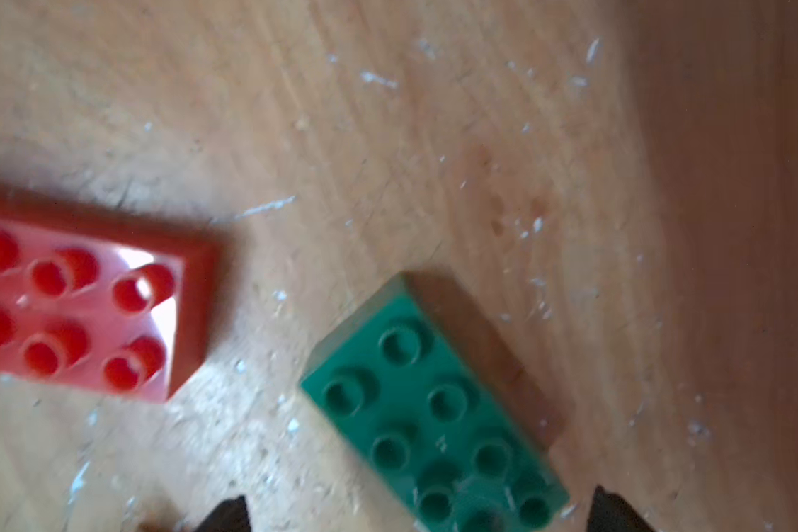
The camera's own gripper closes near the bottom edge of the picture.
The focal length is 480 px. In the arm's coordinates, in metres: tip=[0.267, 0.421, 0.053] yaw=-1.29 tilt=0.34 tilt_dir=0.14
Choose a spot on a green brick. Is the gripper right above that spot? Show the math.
Green brick: pixel (430, 424)
Going straight down, the gripper lands at: (420, 485)
Gap right in the picture ≈ 0.003 m
Gap up in the picture ≈ 0.013 m
Picture right, in the arm's axes = (cos(yaw), sin(yaw)) = (cos(-1.29), sin(-1.29)) = (0.277, -0.961)
Picture up, in the arm's axes = (-sin(yaw), cos(yaw)) = (0.961, 0.277)
Move = gap right · picture right + gap up · picture up = 0.003 · (0.277, -0.961) + 0.013 · (0.961, 0.277) = (0.013, 0.001) m
Goal = tip + move = (0.267, 0.421) + (0.013, 0.001) = (0.280, 0.422) m
Length of the move = √(0.013² + 0.001²) = 0.013 m
Lined up (within 0.02 m)? 0.013 < 0.02, so yes
